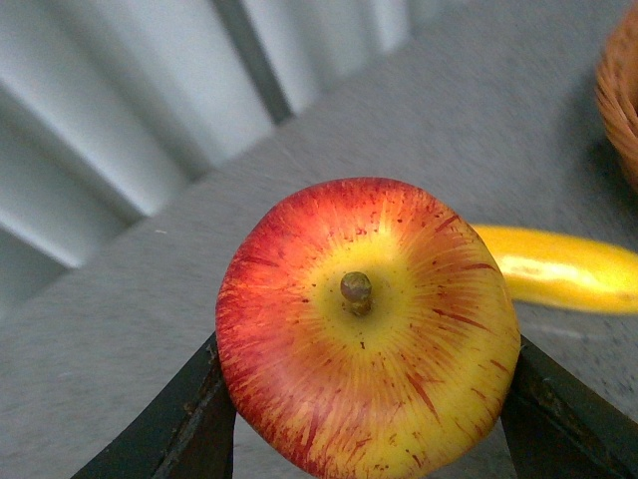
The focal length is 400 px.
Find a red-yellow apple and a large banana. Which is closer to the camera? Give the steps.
Red-yellow apple: pixel (371, 373), depth ≈ 7.2 cm
Large banana: pixel (548, 268), depth ≈ 20.1 cm
Comparison: 7.2 < 20.1
Answer: red-yellow apple
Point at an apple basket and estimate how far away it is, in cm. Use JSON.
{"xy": [616, 89], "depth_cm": 21.3}
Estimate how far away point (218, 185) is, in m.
0.377
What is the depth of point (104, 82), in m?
0.306
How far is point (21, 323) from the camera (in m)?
0.348
